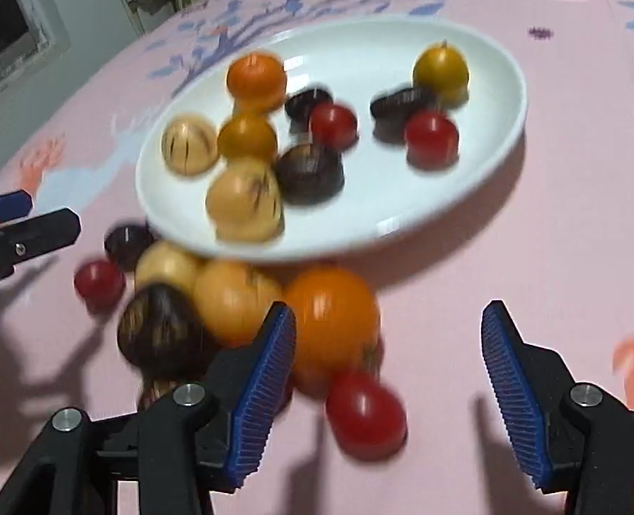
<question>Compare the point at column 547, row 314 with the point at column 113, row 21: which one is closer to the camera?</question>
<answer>the point at column 547, row 314</answer>
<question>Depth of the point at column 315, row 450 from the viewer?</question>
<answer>164 millimetres</answer>
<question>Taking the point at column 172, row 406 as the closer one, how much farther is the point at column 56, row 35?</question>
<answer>1092 millimetres</answer>
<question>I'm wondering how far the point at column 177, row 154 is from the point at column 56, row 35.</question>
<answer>1393 millimetres</answer>
